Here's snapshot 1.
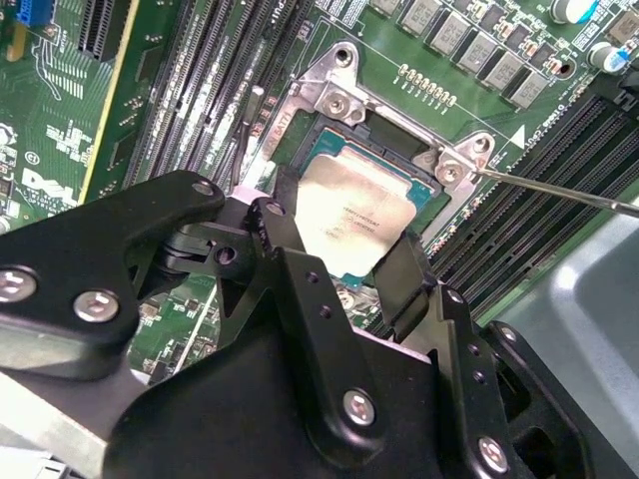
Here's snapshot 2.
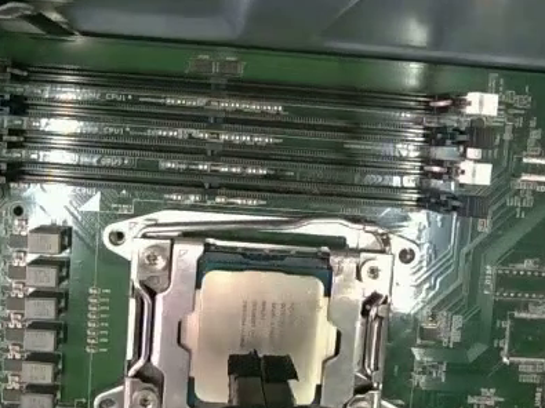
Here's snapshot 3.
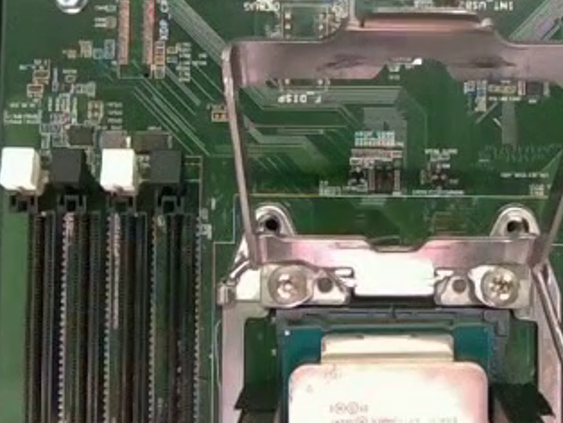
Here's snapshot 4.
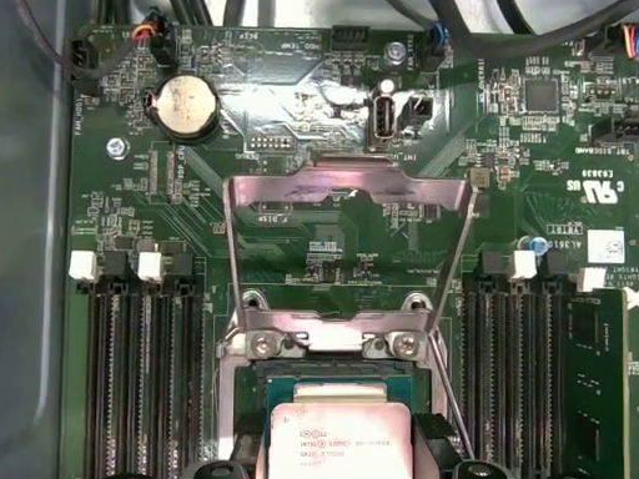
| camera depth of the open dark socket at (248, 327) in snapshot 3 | 164 millimeters. |
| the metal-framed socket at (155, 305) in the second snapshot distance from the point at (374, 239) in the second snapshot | 74 millimeters. |
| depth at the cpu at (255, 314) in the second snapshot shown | 175 millimeters. |
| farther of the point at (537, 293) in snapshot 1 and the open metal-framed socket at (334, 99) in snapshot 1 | The point at (537, 293) in snapshot 1. |
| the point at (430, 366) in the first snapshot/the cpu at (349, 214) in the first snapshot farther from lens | The cpu at (349, 214) in the first snapshot. |
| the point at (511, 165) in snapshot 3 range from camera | 159 millimeters. |
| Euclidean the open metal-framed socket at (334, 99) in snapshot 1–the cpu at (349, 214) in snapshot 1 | 41 millimeters. |
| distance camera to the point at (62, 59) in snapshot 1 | 127 millimeters. |
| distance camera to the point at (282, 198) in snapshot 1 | 124 millimeters. |
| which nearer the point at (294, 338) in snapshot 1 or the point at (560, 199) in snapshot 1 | The point at (294, 338) in snapshot 1. |
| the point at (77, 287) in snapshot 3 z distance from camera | 166 millimeters. |
